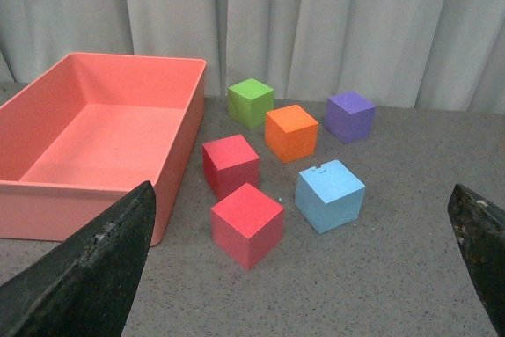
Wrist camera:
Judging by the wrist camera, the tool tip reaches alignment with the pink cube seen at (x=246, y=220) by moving down.
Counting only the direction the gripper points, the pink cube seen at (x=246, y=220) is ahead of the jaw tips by 201 millimetres.
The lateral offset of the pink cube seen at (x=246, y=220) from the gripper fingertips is 30 millimetres to the left.
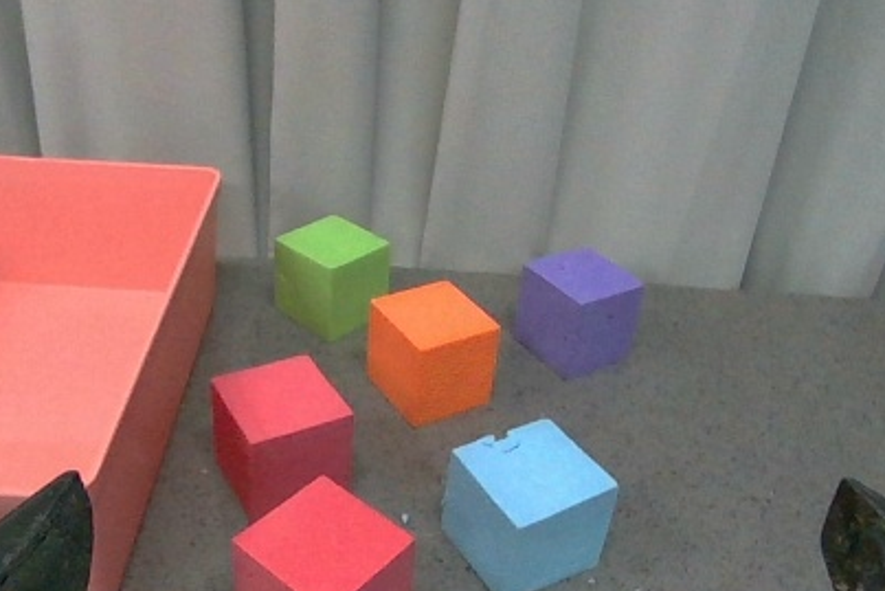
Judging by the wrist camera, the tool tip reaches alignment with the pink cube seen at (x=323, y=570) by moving down.
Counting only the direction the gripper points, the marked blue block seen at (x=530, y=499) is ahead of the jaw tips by 250 millimetres.
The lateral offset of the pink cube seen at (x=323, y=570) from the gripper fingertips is 28 millimetres to the left.
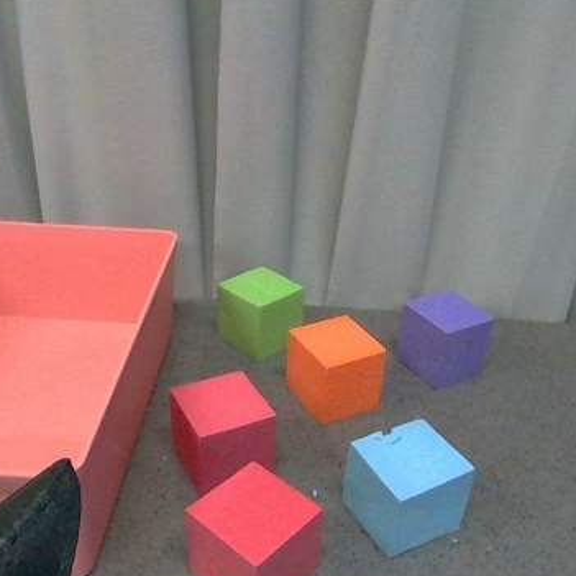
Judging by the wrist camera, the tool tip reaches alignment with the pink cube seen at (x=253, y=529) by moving down.
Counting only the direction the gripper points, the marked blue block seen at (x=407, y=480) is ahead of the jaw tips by 248 millimetres.
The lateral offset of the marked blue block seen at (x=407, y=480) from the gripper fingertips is 68 millimetres to the right.
